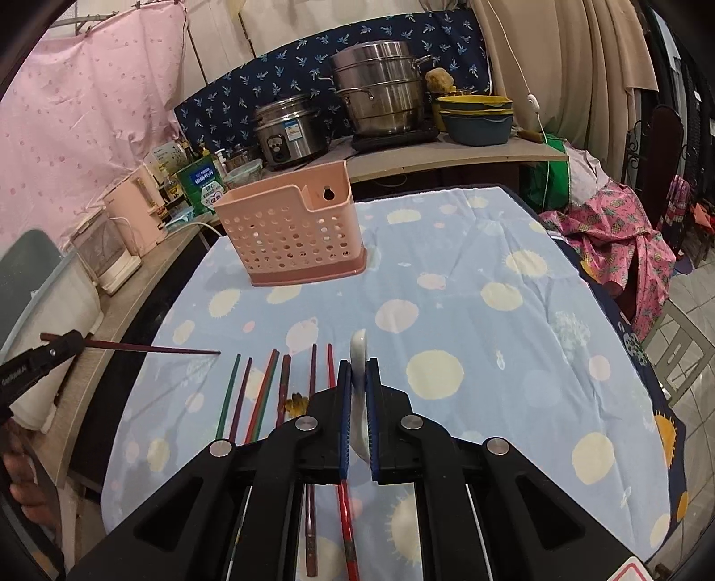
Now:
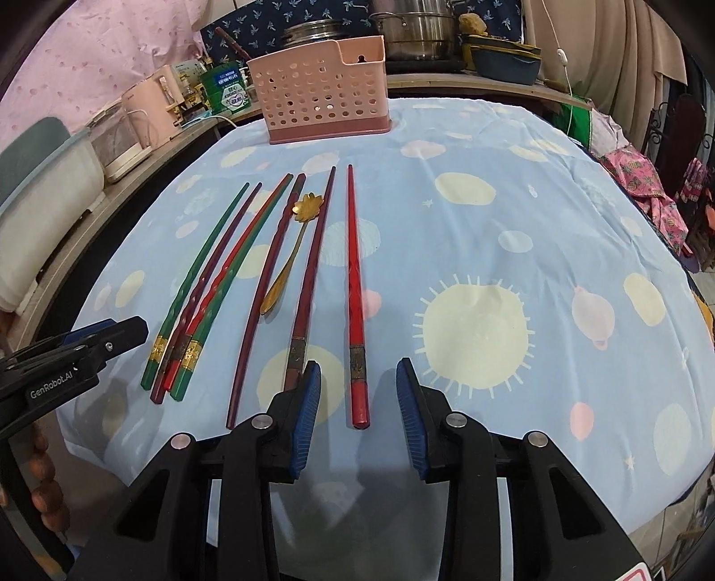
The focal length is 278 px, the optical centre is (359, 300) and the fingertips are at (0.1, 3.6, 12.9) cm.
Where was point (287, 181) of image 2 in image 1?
[274, 360]
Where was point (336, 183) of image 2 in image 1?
[318, 373]
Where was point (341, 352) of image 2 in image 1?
[338, 541]
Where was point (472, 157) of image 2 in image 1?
[444, 320]
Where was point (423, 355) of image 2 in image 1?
[392, 542]
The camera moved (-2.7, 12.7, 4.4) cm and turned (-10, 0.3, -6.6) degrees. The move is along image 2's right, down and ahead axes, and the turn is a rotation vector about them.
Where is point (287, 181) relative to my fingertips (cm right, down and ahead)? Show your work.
Match in image 1: (274, 360)
Lens distortion: too large to triangulate
Estimated depth ~ 26.2 cm
Right of the camera ~ -7.5 cm
Down from the camera ~ -12.3 cm
Offset = (right, down, depth) - fingertips = (-7.5, -12.3, 26.2) - (0.1, 3.6, 12.9) = (-7.6, -15.9, 13.3) cm
Between the fingers? no
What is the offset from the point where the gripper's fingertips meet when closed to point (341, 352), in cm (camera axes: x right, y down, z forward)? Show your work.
Match in image 1: (338, 541)
Lens distortion: too large to triangulate
Estimated depth ~ 13.9 cm
Right of the camera = (x - centre x) * depth / focal length = (341 - 359) * 13.9 / 278 = -0.9 cm
Down from the camera = (y - centre y) * depth / focal length = (352 - 300) * 13.9 / 278 = 2.6 cm
Offset = (right, down, depth) - fingertips = (-0.9, 2.6, 13.9) - (0.1, 3.6, 12.9) = (-1.0, -1.0, 1.0) cm
Between the fingers? maybe
